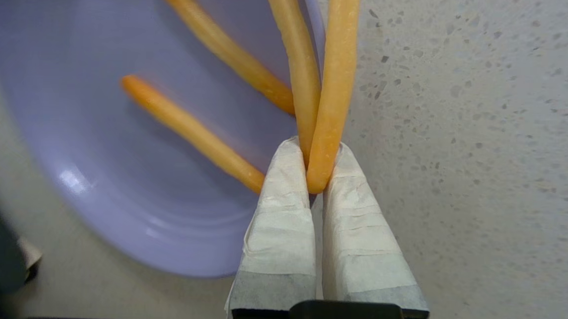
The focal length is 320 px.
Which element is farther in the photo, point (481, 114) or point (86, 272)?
point (86, 272)

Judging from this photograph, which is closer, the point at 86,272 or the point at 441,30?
the point at 441,30

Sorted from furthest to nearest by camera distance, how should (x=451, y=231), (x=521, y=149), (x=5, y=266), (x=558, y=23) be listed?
(x=5, y=266)
(x=451, y=231)
(x=521, y=149)
(x=558, y=23)

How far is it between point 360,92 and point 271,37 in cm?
5.7

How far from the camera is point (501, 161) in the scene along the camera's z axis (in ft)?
0.572

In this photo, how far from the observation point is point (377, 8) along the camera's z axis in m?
0.155

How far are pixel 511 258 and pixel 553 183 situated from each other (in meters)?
0.056

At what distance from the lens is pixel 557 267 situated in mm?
196

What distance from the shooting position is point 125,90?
0.621ft

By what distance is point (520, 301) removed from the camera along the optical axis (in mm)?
213

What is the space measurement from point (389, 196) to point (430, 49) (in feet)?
0.289

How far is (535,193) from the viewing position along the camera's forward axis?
0.178 meters

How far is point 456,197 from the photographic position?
0.622 ft

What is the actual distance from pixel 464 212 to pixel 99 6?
0.245m

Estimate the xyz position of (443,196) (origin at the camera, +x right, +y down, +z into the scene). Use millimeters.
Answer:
(96, 23, 191)

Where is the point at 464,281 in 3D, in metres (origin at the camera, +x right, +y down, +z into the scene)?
(0.124, 0.084, 0.215)

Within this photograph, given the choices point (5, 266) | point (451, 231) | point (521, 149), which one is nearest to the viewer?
point (521, 149)

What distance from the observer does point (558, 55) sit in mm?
147

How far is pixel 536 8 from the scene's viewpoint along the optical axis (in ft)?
0.465

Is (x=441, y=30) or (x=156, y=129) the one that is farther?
(x=156, y=129)

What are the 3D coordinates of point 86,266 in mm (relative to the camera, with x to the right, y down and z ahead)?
(-180, 98, 284)

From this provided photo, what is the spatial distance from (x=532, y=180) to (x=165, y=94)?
0.213 meters

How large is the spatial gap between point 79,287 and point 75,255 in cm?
5.3
